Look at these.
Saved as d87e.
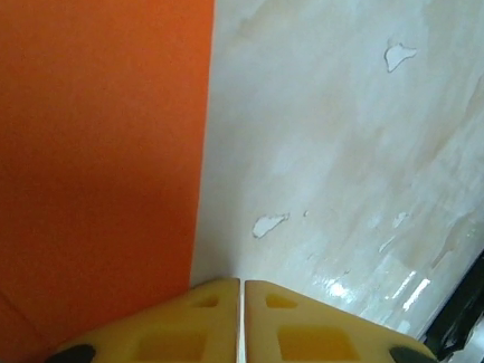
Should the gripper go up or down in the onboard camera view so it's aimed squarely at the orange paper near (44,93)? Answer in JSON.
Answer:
{"answer": "up"}
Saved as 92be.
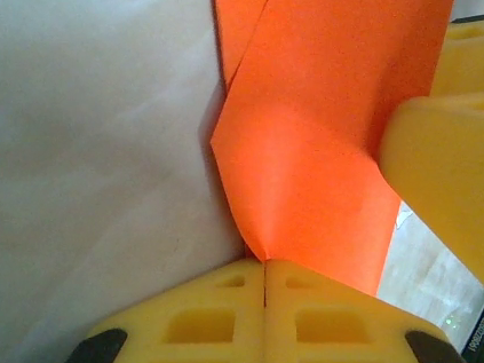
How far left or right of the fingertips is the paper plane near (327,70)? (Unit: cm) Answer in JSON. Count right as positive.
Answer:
{"right_cm": 1.1}
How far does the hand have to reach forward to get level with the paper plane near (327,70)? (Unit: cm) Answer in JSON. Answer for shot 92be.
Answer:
{"answer_cm": 0.7}
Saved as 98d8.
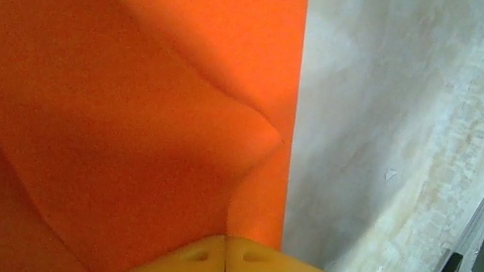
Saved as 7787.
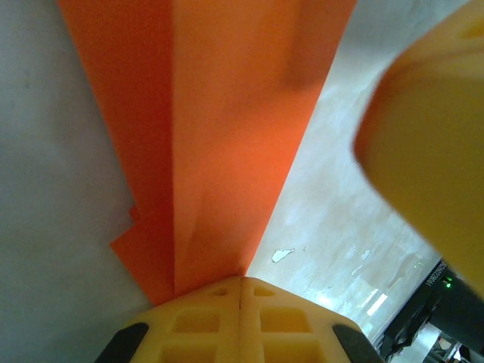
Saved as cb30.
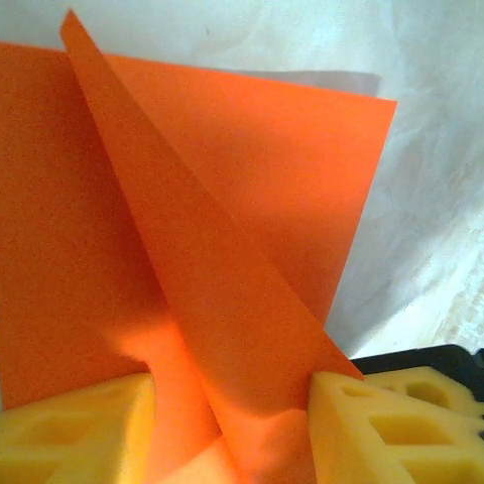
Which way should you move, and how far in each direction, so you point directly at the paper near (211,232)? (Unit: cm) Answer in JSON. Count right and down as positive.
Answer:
{"right_cm": -0.3, "down_cm": -4.5}
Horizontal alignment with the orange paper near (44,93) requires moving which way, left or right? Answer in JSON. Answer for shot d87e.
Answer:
{"answer": "left"}
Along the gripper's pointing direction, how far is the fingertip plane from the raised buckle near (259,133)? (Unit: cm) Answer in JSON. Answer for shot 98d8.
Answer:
{"answer_cm": 1.1}
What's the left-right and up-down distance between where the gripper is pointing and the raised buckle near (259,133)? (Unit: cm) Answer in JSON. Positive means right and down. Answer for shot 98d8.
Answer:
{"right_cm": 0.8, "down_cm": -2.8}
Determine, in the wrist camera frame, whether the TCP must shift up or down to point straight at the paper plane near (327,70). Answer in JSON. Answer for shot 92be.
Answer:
{"answer": "up"}
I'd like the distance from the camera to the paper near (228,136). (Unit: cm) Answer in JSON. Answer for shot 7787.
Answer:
{"answer_cm": 6.2}
